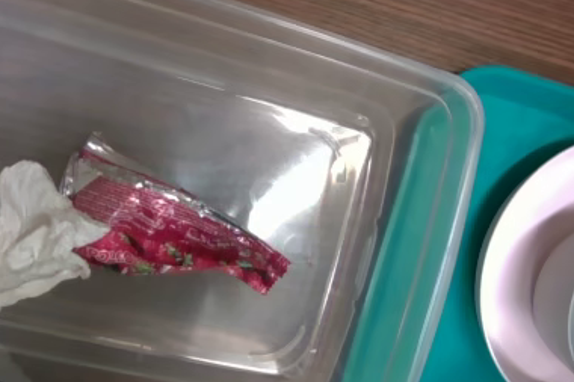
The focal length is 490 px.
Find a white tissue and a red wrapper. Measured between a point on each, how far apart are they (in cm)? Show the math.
White tissue: at (8, 228), depth ≈ 23.9 cm
Red wrapper: at (172, 236), depth ≈ 25.9 cm
Difference across the image ≈ 7.8 cm
Depth difference = 25.9 − 23.9 = 2.0 cm
Straight-line distance = √(difference across the image² + depth difference²) = √(7.8² + 2.0²) = 8.1 cm
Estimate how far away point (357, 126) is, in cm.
29.7
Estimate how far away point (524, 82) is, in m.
0.291
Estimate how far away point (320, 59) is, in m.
0.202
